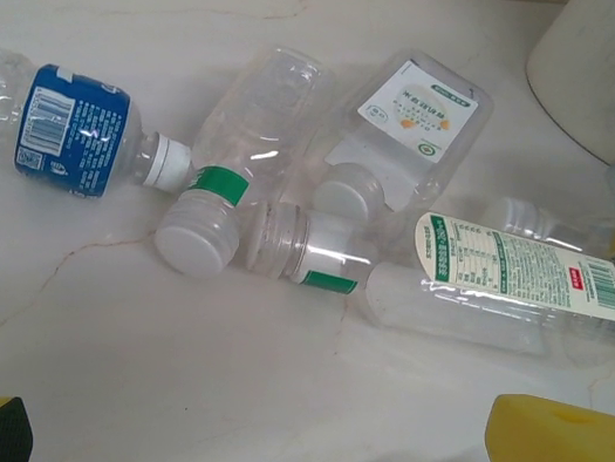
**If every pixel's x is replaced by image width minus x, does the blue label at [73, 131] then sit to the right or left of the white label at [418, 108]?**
Right

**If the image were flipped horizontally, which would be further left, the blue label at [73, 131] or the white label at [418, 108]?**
The white label

